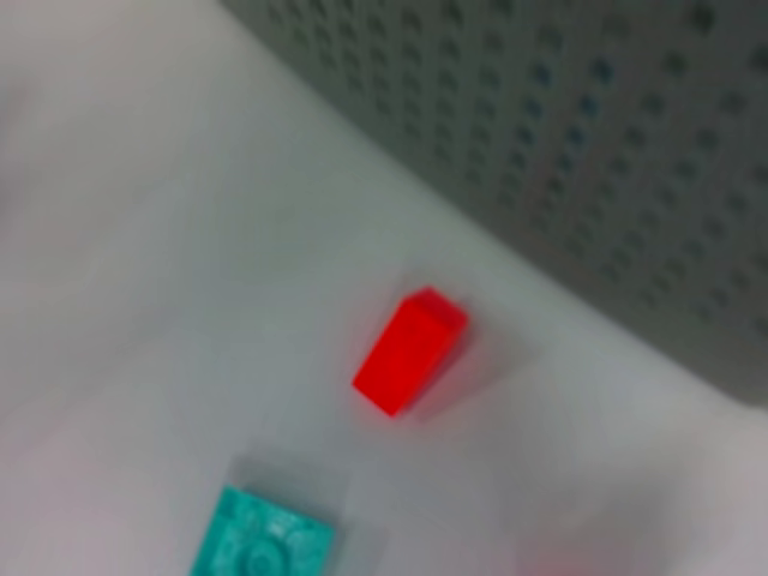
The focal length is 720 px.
Sweeping your gaze down the frame from its upper edge, which would you notice first, the red block at 411,351 or the teal block at 262,541?
The red block.
A gripper sweeps horizontally across the image from the left edge to the right edge. Which does it pass first, the teal block at 262,541 or the red block at 411,351?
The teal block.
Should I tell a person facing the camera to turn to their right from the teal block at 262,541 to find the red block at 411,351?
No.
